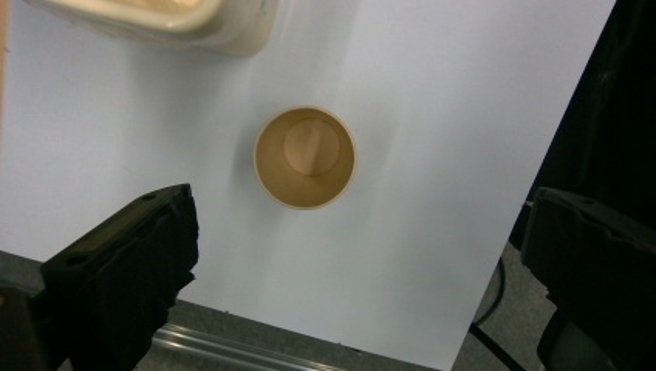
**Ranking the spot at pixel (522, 348) and the spot at pixel (44, 22) by distance from the camera, which comes out farther?
Options: the spot at pixel (44, 22) | the spot at pixel (522, 348)**
the spot at pixel (522, 348)

**Ranking the spot at pixel (378, 76) and the spot at pixel (251, 286) by distance from the camera, which comes out farther?
Options: the spot at pixel (378, 76) | the spot at pixel (251, 286)**
the spot at pixel (251, 286)

**Say whether the cup @ (305, 156) is located less than 14 cm from the camera that shot this.
Options: No | Yes**
No

**How far away from the viewer does the spot at pixel (372, 70) sit?
Options: 15.2 cm | 29.8 cm**
29.8 cm

